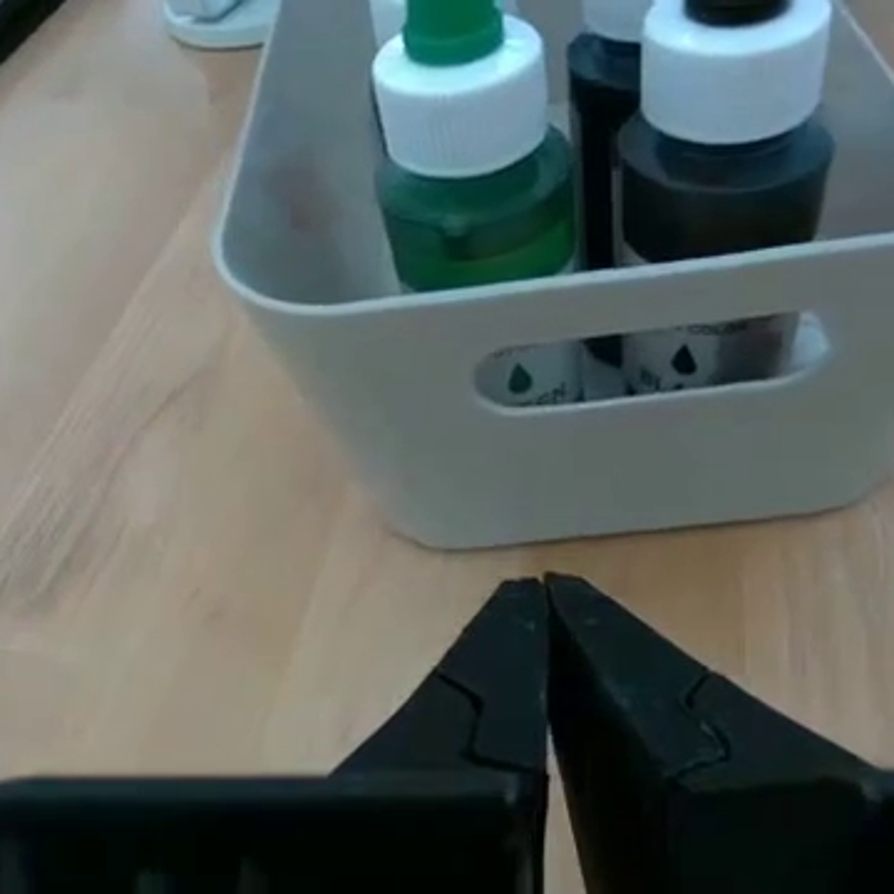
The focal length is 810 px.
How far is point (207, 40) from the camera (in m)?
0.371
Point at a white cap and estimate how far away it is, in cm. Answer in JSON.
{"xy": [728, 112], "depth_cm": 12.8}
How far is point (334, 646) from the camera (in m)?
0.178
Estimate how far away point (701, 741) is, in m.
0.063
